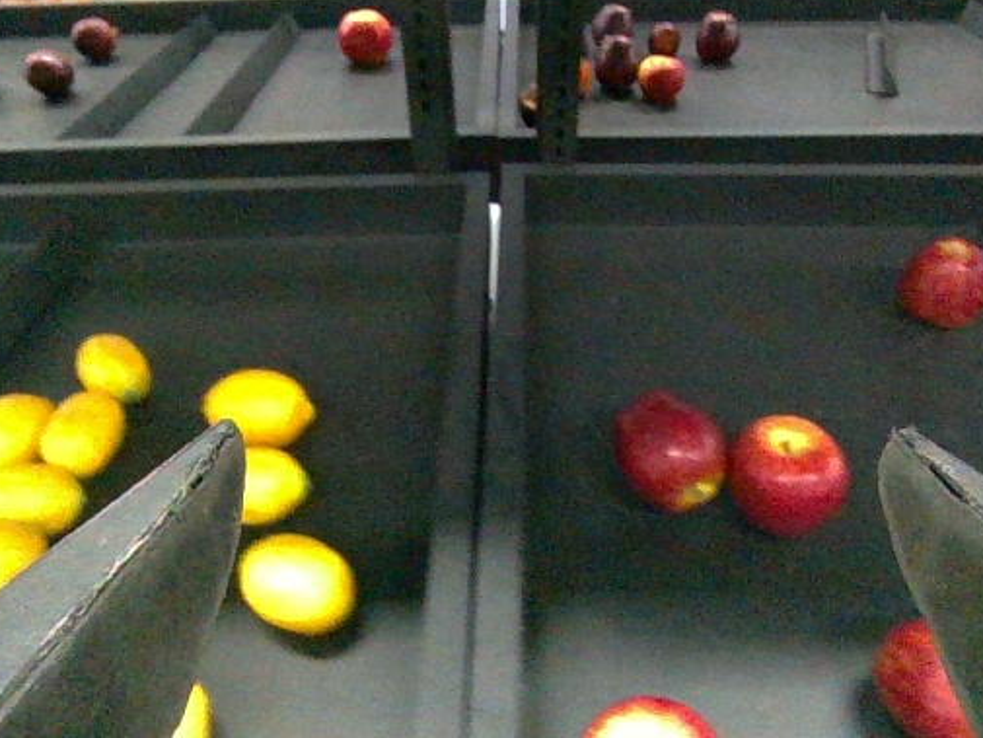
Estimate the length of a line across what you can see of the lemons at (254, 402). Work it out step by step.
Actual size ≈ 8.2 cm
Edges: (219, 381), (303, 431)
Apparent size = √((303 - 219)² + (431 - 381)²) = 98 px
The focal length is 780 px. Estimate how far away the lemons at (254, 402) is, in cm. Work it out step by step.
Distance from the camera = focal length × actual size / apparent size = 780 × 8.2 / 98 = 65.3 cm
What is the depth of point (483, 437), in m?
0.562
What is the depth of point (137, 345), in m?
0.770
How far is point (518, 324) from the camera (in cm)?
65.6
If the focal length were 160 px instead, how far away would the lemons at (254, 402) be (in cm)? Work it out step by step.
Distance from the camera = focal length × actual size / apparent size = 160 × 8.2 / 98 = 13.4 cm
